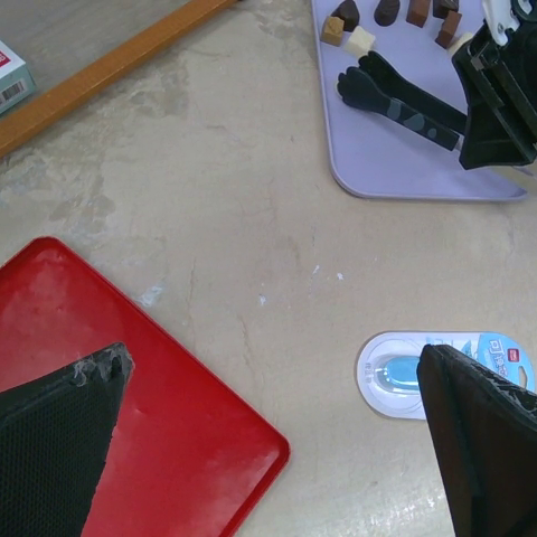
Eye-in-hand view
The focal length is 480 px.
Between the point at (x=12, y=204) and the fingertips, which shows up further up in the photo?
the point at (x=12, y=204)

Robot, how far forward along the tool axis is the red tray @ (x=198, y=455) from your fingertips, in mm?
54

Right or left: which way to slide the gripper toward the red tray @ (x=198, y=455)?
left

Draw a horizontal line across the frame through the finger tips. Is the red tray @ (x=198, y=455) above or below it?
below

